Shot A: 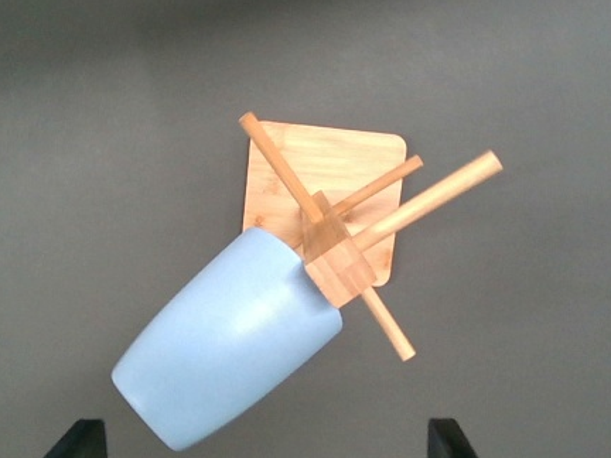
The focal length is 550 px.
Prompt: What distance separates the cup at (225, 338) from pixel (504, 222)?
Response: about 418 mm

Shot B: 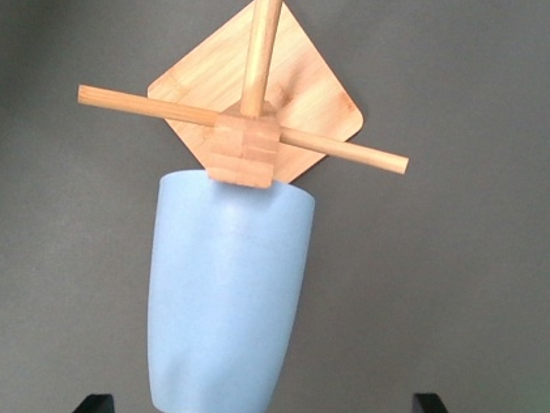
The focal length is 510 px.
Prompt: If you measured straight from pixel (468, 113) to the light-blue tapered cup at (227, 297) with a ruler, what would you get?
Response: about 406 mm

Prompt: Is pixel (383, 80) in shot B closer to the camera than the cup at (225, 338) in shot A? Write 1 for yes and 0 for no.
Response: 0

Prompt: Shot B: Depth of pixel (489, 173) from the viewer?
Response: about 545 mm

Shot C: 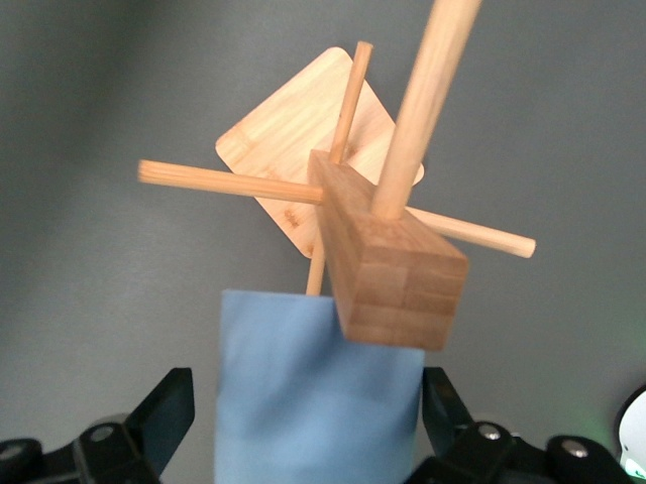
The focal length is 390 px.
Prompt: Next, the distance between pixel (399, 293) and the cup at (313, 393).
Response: about 63 mm

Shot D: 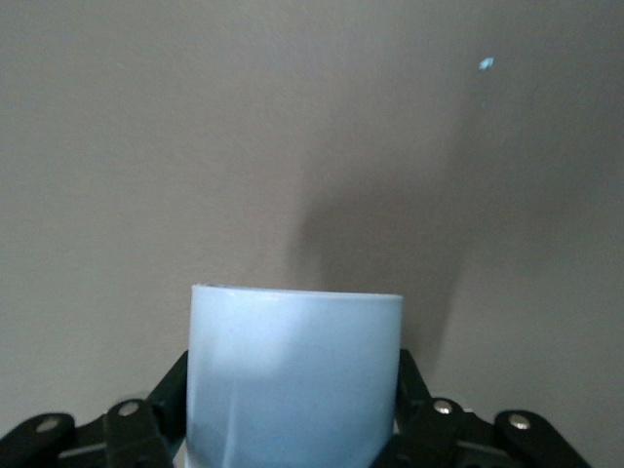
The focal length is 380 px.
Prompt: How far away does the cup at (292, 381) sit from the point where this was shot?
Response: about 119 mm

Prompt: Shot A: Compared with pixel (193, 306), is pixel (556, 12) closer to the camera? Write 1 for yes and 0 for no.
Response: 0

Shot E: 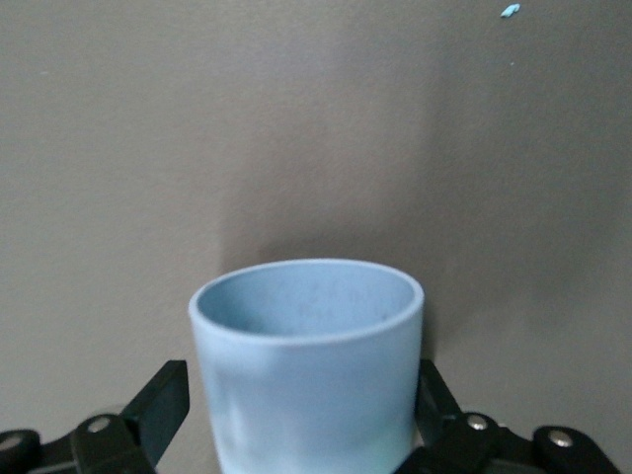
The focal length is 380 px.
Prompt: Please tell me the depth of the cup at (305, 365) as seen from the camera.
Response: about 108 mm

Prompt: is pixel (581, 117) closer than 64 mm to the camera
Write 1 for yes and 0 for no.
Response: 0

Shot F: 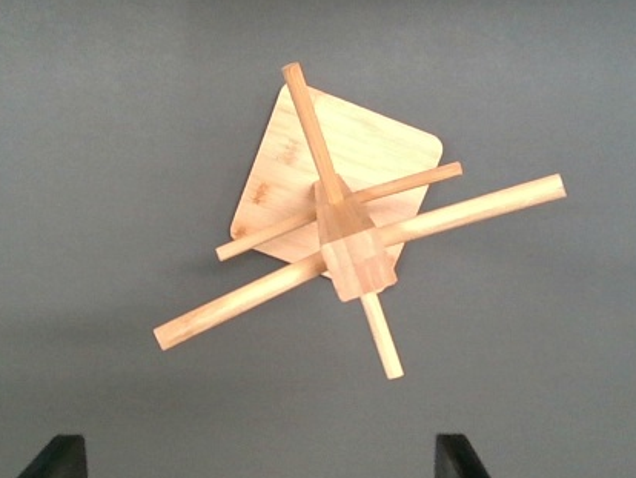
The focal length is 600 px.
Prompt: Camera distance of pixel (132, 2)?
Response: about 547 mm

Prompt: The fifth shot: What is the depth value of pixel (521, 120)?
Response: about 157 mm

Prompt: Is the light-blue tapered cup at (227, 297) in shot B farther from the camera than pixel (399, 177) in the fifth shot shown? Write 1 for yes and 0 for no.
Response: 1

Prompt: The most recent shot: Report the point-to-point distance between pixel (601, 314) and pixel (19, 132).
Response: about 600 mm

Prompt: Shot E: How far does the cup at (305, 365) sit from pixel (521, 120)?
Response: about 131 mm

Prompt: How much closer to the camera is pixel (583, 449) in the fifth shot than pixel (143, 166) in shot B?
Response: 447 mm

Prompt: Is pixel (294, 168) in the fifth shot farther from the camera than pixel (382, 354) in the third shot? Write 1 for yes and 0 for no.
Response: 1

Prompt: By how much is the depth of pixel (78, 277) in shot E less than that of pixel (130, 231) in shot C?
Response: 245 mm

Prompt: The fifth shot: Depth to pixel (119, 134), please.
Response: about 172 mm

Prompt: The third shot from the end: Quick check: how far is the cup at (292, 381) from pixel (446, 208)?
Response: about 137 mm

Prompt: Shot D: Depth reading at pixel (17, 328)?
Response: about 239 mm

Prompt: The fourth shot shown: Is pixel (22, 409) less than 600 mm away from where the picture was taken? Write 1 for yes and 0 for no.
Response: 1

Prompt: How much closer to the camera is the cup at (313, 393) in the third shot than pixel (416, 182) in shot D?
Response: 74 mm

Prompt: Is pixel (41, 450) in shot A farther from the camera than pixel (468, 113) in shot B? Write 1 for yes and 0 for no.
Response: 1

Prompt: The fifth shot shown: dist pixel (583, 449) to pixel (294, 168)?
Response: about 133 mm

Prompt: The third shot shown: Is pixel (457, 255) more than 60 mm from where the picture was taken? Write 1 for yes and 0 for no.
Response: 1

